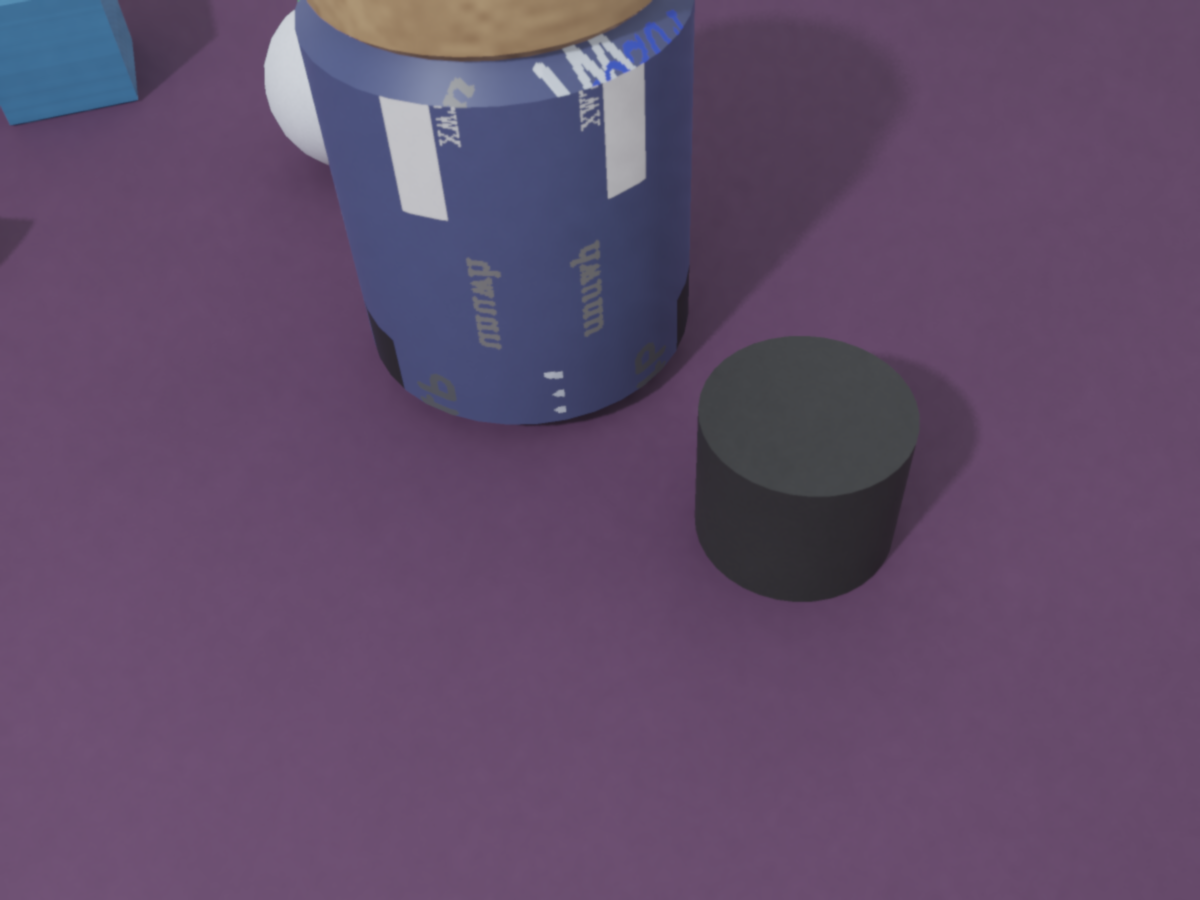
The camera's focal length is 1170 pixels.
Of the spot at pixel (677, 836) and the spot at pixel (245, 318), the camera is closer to the spot at pixel (677, 836).
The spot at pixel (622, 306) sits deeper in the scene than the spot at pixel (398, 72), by 4 cm.
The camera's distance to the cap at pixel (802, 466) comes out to 19 cm.
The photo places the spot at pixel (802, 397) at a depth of 21 cm.
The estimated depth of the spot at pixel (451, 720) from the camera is 20 cm.
